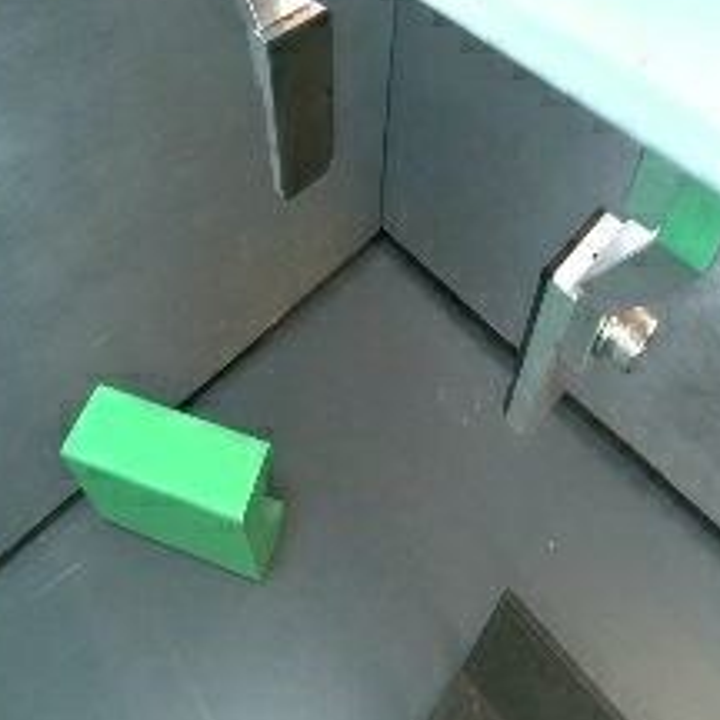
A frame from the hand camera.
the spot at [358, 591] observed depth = 0.285 metres
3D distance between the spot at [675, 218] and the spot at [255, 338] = 0.300 metres
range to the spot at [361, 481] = 0.318 metres
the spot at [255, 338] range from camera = 0.362 metres
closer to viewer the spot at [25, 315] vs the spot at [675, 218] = the spot at [675, 218]
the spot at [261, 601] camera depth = 0.283 metres
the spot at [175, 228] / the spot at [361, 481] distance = 0.168 metres
